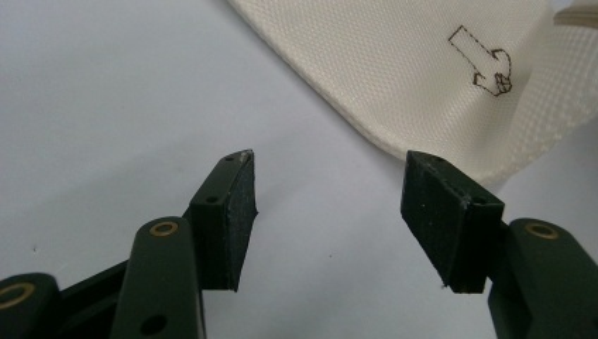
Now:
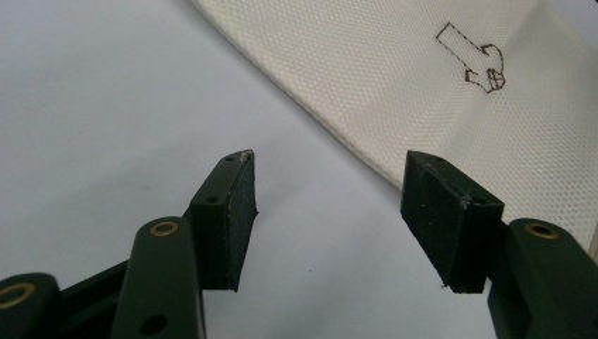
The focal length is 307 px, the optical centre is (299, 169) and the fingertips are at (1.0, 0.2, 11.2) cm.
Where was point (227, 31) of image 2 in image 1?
[252, 19]
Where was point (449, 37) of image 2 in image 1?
[461, 40]
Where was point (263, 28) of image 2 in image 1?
[285, 19]
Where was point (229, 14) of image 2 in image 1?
[254, 4]
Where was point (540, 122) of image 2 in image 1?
[544, 126]
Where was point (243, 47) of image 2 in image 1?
[266, 35]
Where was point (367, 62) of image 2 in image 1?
[382, 58]
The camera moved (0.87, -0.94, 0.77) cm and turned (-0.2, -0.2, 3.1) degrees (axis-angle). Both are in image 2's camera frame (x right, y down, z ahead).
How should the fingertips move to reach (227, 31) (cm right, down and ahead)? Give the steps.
In image 1: (252, 19)
Lens distortion: small
With the camera's turn undone = (252, 19) rotated by (0.2, 0.2, -3.1) degrees = (245, 20)
Disparity in x = 245 - 227 = 18 px
Pixels from centre = 245 - 299 = -54 px
Depth = (focal length · move right - pixels from centre · move ahead) / disparity = (307 · 0.87 - (-54) · 0.77) / 18 = (267.09 - (-41.58)) / 18 = 308.67 / 18 = 17.1 cm
Right of the camera = (x - centre x) · depth / focal length = (227 - 299) · 17.1 / 307 = -4.0 cm
Down from the camera = (y - centre y) · depth / focal length = (31 - 169) · 17.1 / 307 = -7.7 cm
Offset = (right, down, depth) - fingertips = (-4.0, -7.7, 17.1) - (1.0, 0.2, 11.2) = (-5.0, -7.9, 5.9) cm
Would the fingertips close on that exact spot? no
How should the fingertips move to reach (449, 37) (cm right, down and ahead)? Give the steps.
In image 1: (461, 40)
Lens distortion: small
With the camera's turn undone = (461, 40) rotated by (0.2, 0.2, -3.1) degrees = (455, 30)
Disparity in y = 30 - 37 = -7 px, too small to triangulate
Depth by eye ≈ 24.4 cm
Right of the camera = (x - centre x) · depth / focal length = (449 - 299) · 24.4 / 307 = 11.9 cm
Down from the camera = (y - centre y) · depth / focal length = (37 - 169) · 24.4 / 307 = -10.5 cm
Offset = (right, down, depth) - fingertips = (11.9, -10.5, 24.4) - (1.0, 0.2, 11.2) = (10.9, -10.7, 13.2) cm
Would the fingertips close on that exact spot? no
